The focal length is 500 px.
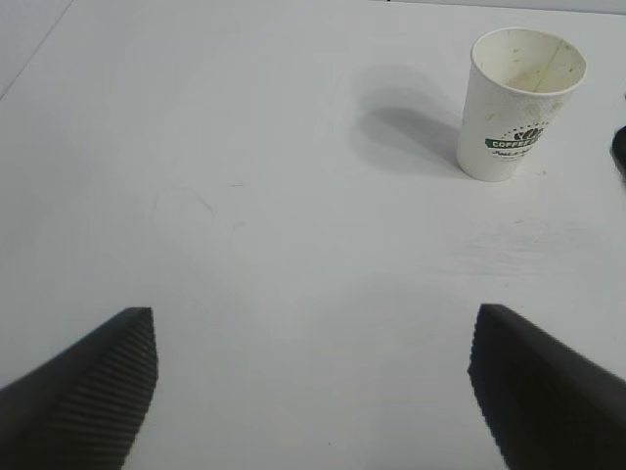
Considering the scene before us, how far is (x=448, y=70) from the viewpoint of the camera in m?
0.568

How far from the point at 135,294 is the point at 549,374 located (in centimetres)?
36.8

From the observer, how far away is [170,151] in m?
0.496

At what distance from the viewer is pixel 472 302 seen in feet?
1.324

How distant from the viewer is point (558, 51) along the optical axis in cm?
42.3

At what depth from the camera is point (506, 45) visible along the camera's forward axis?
0.437m

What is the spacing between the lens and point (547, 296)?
1.341 ft

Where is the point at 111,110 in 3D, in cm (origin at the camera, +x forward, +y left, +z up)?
(52.6, 21.5, 11.6)

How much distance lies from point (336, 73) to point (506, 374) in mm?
497

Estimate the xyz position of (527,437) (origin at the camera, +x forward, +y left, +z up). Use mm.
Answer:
(99, -40, -42)

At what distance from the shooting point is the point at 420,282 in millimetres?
415

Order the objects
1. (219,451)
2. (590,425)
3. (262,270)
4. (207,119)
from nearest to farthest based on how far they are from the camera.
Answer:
1. (590,425)
2. (219,451)
3. (262,270)
4. (207,119)

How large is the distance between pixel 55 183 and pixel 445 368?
1.242 ft

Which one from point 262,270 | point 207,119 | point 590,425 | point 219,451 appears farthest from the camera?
point 207,119

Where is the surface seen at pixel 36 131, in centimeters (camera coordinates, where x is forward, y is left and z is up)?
(50.8, 28.1, 9.0)

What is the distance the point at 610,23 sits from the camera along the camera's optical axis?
2.024 feet

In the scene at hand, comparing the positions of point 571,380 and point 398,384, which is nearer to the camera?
point 571,380

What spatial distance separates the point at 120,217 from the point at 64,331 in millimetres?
108

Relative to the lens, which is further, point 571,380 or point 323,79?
point 323,79

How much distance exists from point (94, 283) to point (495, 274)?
32.8 cm

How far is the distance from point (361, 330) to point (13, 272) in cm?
28.6

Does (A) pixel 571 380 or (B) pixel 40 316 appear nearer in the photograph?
(A) pixel 571 380

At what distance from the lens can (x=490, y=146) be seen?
1.439ft
